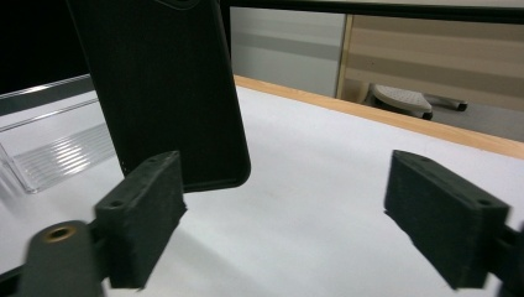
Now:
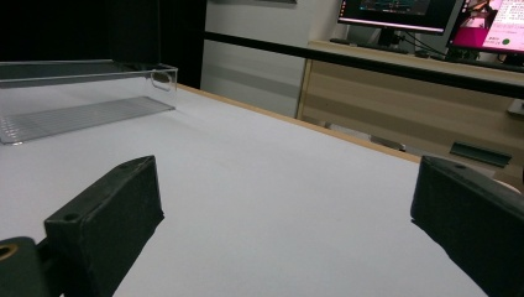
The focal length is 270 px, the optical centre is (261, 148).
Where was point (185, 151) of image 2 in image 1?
hidden
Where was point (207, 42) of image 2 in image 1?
[233, 10]
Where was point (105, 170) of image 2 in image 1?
hidden
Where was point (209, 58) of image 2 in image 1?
[238, 26]
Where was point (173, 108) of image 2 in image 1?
hidden
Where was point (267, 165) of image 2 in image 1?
[328, 189]
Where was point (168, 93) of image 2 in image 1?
hidden
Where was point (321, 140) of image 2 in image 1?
[388, 137]
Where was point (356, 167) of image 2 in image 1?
hidden
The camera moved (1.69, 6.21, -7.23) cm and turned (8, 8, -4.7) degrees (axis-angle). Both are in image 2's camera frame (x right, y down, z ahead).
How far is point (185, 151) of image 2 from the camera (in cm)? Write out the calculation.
In image 1: hidden, so can't triangulate
Depth by eye ≈ 35.0 cm
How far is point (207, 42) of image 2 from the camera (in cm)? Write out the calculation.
In image 1: (233, 10)
Lens distortion: small
Without the rotation = (233, 10) rotated by (-8, -8, 4.7) degrees = (207, 49)
Shift in y = 49 - 42 = 7 px, too small to triangulate
Depth by eye ≈ 179.2 cm
